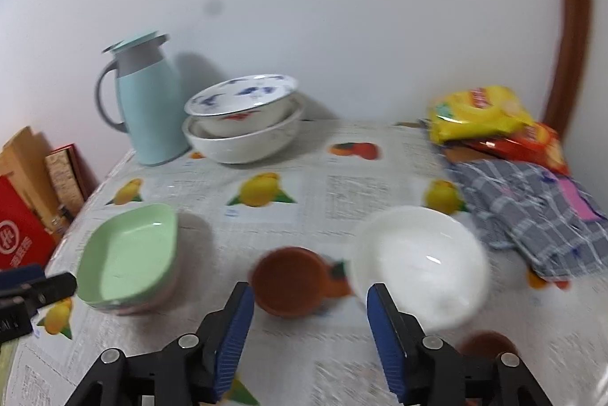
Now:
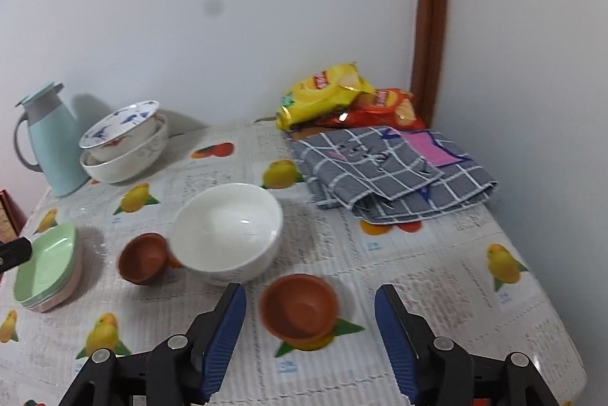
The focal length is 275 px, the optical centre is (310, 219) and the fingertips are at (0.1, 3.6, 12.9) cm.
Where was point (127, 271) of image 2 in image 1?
[262, 294]
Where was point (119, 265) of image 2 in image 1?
[251, 283]
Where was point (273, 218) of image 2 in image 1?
[473, 262]
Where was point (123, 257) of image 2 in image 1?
[257, 272]
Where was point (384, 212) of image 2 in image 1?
[551, 267]
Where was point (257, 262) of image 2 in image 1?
[468, 315]
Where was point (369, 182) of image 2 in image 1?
[545, 233]
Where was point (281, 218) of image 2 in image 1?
[484, 265]
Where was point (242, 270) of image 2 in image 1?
[453, 322]
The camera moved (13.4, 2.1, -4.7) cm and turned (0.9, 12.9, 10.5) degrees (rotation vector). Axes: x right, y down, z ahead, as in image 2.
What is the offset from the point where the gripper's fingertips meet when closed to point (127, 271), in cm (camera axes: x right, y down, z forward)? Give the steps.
In image 1: (262, 294)
Lens distortion: too large to triangulate
Depth ≈ 26.7 cm
Right of the camera ≈ -21.5 cm
Down from the camera ≈ 6.1 cm
Offset = (right, down, depth) - fingertips = (-21.5, 6.1, 26.7) - (0.1, 3.6, 12.9) = (-21.6, 2.5, 13.8) cm
Is that point where the fingertips would close? no
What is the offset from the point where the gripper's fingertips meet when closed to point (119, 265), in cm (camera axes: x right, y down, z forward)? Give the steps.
In image 1: (251, 283)
Lens distortion: too large to triangulate
Depth ≈ 26.3 cm
Right of the camera ≈ -22.5 cm
Down from the camera ≈ 5.4 cm
Offset = (right, down, depth) - fingertips = (-22.5, 5.4, 26.3) - (0.1, 3.6, 12.9) = (-22.6, 1.8, 13.4) cm
Is that point where the fingertips would close? no
